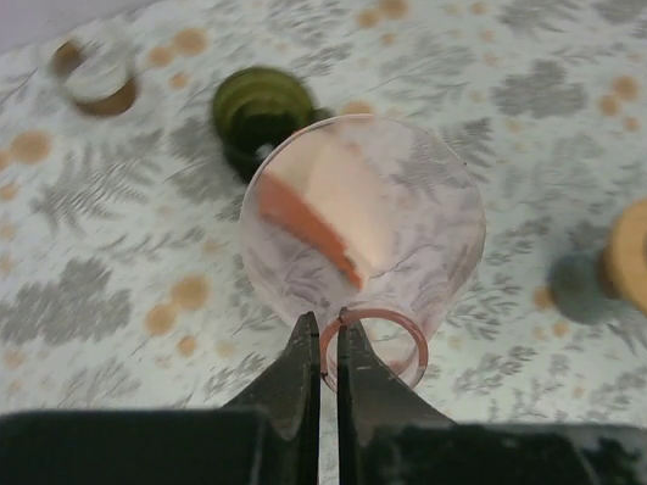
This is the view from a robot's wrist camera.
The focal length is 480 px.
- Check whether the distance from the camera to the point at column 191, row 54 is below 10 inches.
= no
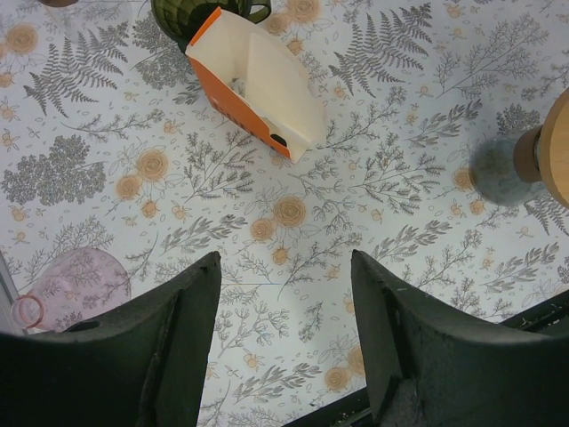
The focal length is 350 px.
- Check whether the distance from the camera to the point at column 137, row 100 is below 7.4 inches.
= no
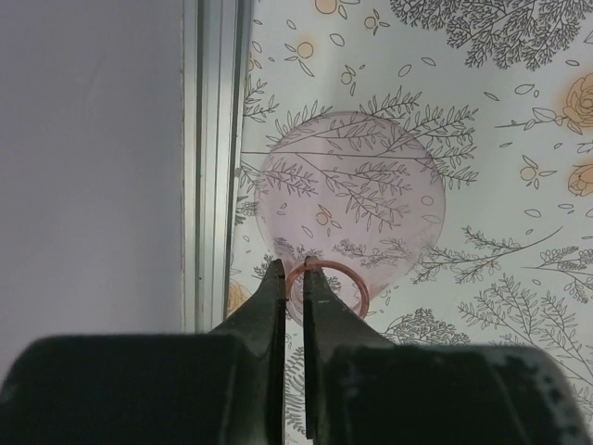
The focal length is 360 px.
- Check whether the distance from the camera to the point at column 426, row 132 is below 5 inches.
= no
